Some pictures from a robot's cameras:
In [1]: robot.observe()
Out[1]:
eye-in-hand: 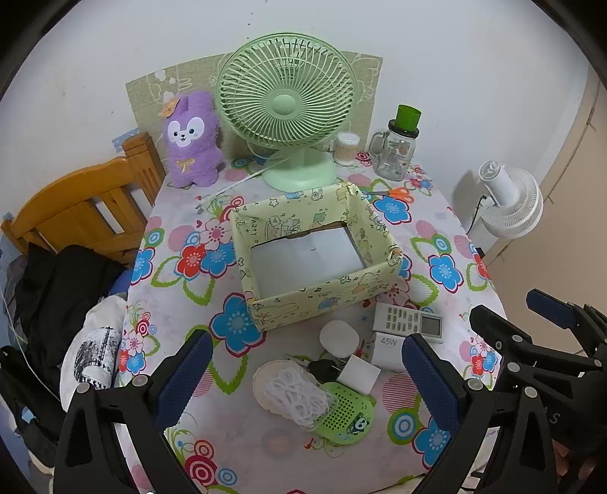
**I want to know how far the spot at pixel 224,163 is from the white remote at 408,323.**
55.5 centimeters.

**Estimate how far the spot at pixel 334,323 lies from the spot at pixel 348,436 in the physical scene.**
16.1 centimeters.

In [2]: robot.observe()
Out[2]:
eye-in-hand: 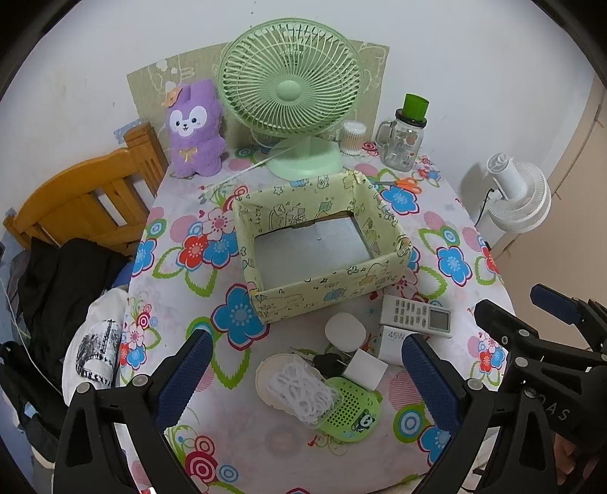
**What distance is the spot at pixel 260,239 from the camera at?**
37.1 centimeters.

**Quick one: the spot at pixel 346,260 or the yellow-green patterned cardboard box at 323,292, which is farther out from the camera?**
The spot at pixel 346,260.

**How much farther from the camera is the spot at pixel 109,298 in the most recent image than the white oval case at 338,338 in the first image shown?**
16.9 centimeters.

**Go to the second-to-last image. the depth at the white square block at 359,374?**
27.0 centimeters.

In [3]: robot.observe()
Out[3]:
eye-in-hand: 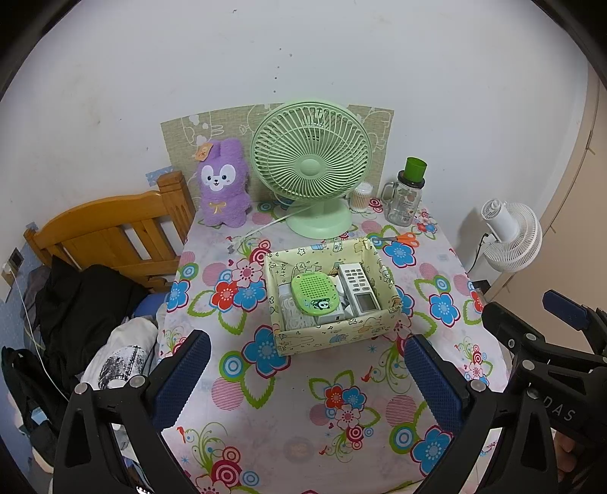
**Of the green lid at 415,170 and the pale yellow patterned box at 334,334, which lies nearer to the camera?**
The pale yellow patterned box.

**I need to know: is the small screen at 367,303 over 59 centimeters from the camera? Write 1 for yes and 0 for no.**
0

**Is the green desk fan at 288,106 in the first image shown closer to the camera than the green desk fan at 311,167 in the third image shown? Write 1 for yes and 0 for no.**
1

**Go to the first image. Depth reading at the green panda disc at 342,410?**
26.2 centimeters.

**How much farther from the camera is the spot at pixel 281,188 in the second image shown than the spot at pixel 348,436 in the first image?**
7.4 centimeters.

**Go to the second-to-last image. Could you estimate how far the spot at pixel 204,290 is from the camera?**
33.6 centimeters.

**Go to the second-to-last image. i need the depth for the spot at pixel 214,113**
38.3 centimeters.

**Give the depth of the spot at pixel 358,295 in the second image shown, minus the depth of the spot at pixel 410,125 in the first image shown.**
-8.0 centimeters.

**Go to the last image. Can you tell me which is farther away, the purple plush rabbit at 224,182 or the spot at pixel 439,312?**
The purple plush rabbit at 224,182.

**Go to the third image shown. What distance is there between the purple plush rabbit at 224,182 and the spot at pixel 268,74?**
28.5 centimeters.

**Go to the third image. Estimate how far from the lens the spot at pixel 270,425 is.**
30.3 centimeters.

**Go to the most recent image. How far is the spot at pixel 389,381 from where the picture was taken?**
34.8 centimeters.

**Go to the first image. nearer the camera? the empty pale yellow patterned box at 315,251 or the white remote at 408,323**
The white remote.

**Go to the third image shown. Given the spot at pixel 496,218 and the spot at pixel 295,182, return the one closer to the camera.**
The spot at pixel 295,182.

